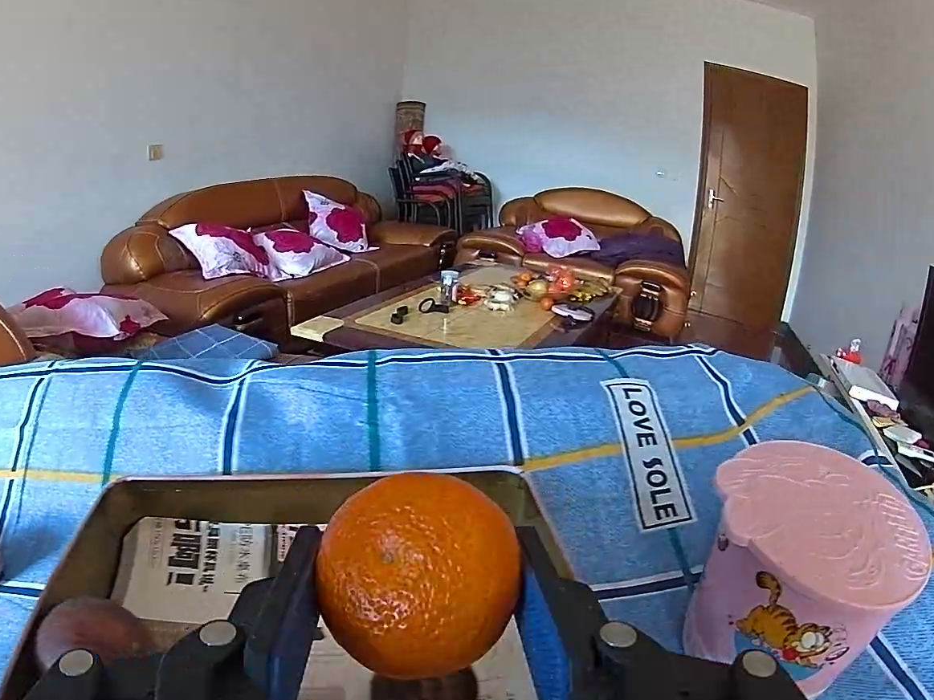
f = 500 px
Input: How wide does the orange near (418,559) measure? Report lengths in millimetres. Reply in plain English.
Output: The orange near (418,559) is approximately 42 millimetres in width.
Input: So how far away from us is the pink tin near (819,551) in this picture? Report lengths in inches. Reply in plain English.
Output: The pink tin near (819,551) has a depth from the camera of 4.7 inches.
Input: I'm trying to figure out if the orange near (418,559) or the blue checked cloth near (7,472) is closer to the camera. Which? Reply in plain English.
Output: Weighing the orange near (418,559) against the blue checked cloth near (7,472) for camera distance, the nearer is the orange.
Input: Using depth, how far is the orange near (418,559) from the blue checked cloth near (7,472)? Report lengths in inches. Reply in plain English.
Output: The blue checked cloth near (7,472) lies at a distance from the orange near (418,559) of about 11.7 inches.
